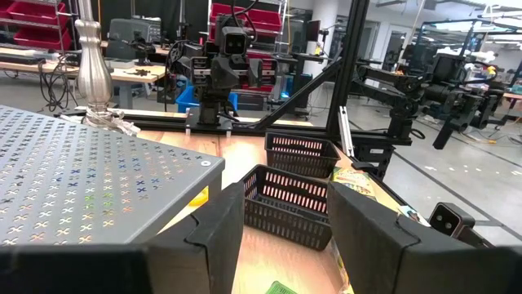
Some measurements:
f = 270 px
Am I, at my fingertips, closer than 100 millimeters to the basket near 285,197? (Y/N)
N
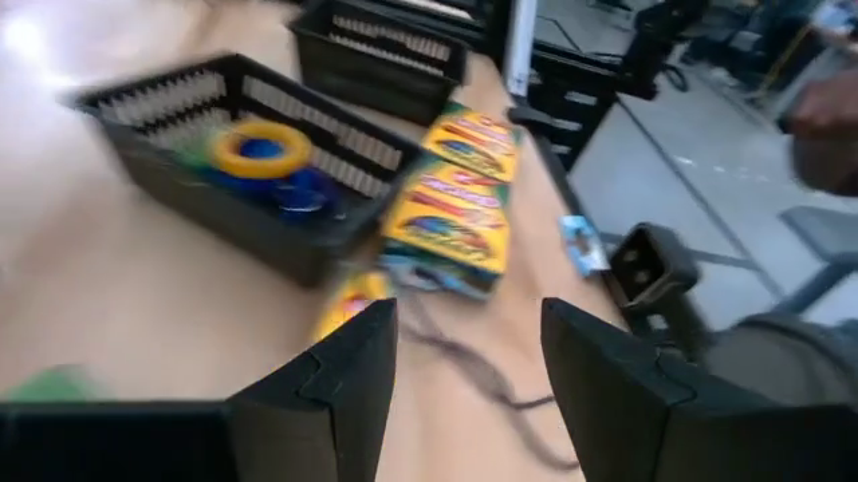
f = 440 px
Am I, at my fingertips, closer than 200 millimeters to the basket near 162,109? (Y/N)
N
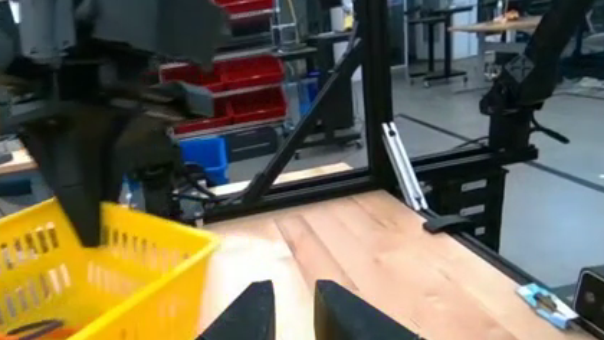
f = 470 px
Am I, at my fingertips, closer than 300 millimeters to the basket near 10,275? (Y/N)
Y
